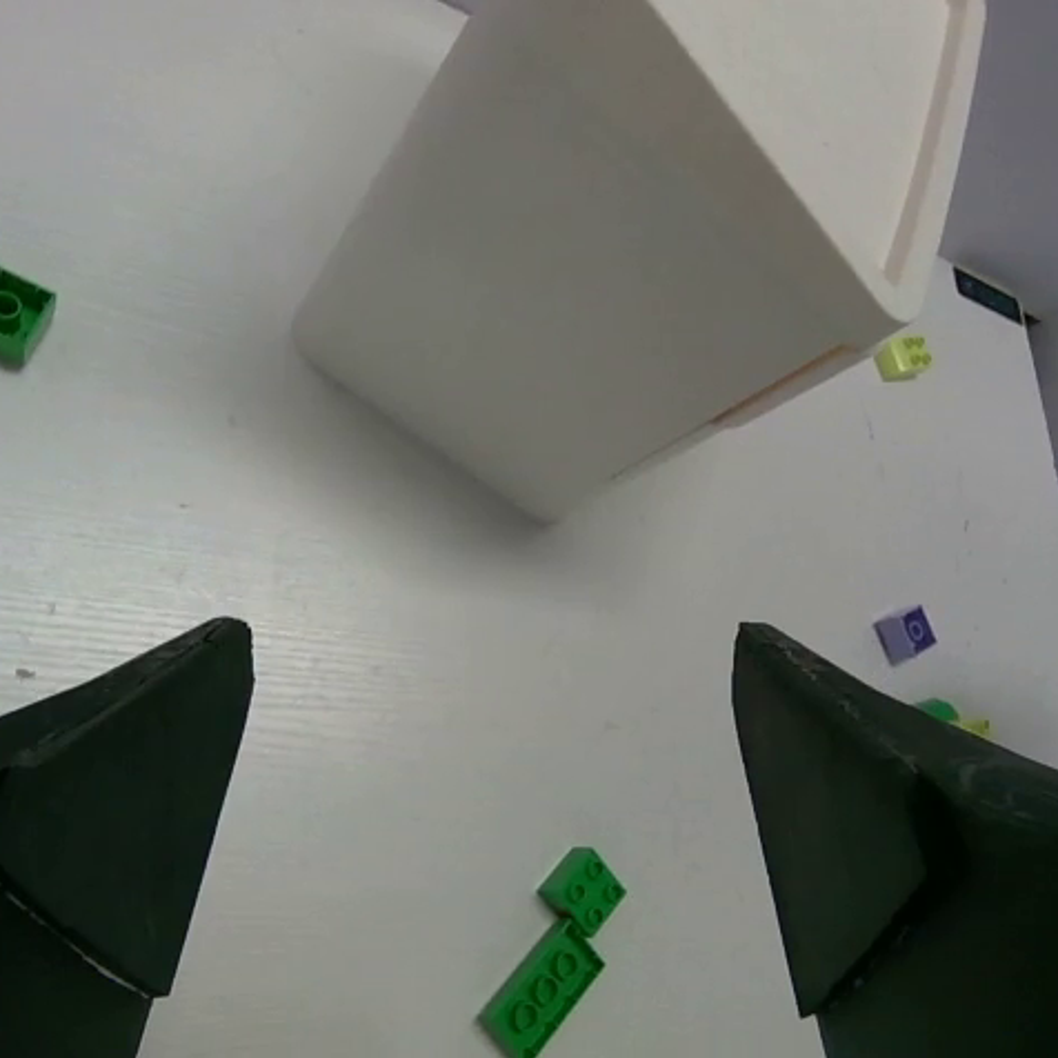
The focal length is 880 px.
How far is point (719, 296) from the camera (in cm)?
33.2
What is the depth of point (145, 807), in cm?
10.9
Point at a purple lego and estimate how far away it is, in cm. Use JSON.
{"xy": [903, 632], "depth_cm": 63.2}
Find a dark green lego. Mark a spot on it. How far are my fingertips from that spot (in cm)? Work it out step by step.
Where the fingertips would meet: at (487, 640), depth ≈ 14.9 cm
Dark green lego: at (583, 890), depth ≈ 44.6 cm
Ahead = object depth − fingertip depth = 44.6 − 14.9 = 29.7 cm
Right of the fingertips ≈ 3.8 cm
Down from the fingertips ≈ 16.2 cm
Straight-line distance = √(ahead² + right² + down²) = √(29.7² + 3.8² + 16.2²) = 34.0 cm
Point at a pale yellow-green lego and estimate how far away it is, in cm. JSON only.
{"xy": [903, 356], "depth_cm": 74.2}
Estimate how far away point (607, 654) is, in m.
0.519
